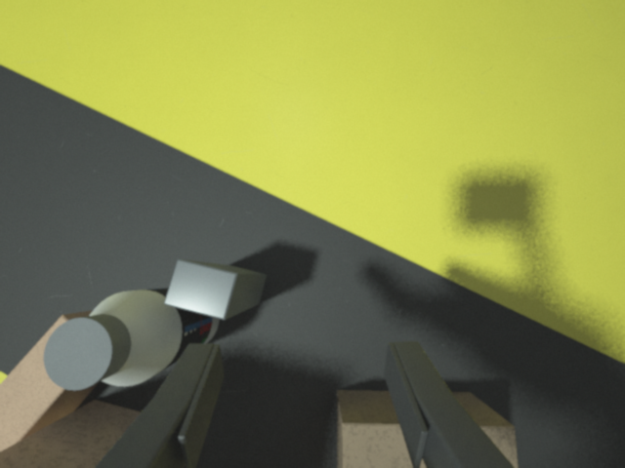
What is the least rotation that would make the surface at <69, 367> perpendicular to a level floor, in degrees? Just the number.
90

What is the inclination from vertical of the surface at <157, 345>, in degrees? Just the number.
30

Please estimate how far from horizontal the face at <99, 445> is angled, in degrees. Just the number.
90

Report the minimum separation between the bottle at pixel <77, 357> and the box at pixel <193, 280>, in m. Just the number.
0.006

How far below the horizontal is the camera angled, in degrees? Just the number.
82

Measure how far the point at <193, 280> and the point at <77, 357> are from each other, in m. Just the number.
0.055

